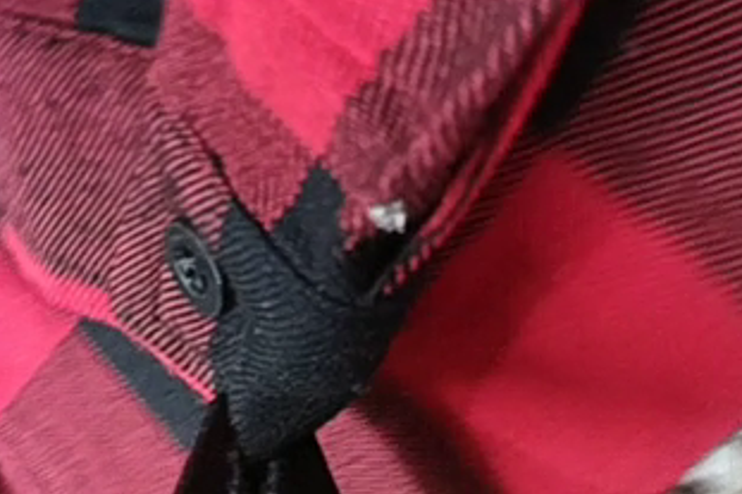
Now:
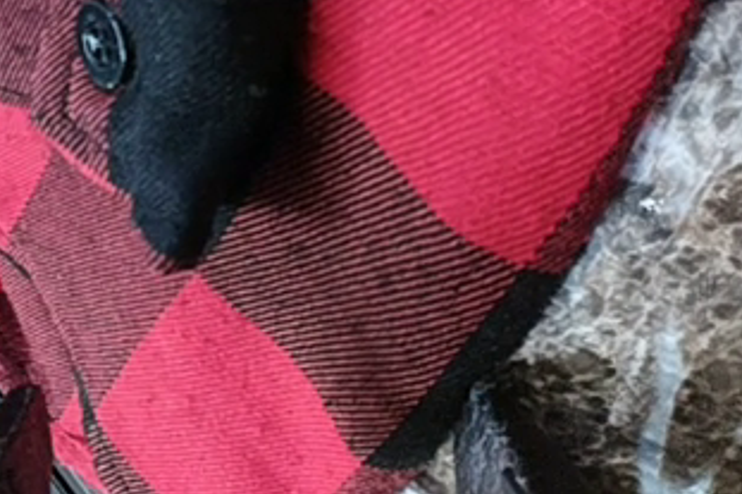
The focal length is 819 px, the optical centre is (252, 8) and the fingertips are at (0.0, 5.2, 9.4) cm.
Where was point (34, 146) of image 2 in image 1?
[37, 334]
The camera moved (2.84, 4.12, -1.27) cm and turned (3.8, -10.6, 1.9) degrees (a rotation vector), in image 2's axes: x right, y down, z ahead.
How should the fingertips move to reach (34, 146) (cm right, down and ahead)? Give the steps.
Match in image 1: (37, 334)
Lens distortion: too large to triangulate
Depth by eye ≈ 13.6 cm
Right of the camera ≈ -3.8 cm
Down from the camera ≈ 2.4 cm
Offset = (right, down, depth) - fingertips = (-3.8, 2.4, 13.6) - (0.0, 5.2, 9.4) = (-3.8, -2.8, 4.2) cm
Is that point where the fingertips would close? no
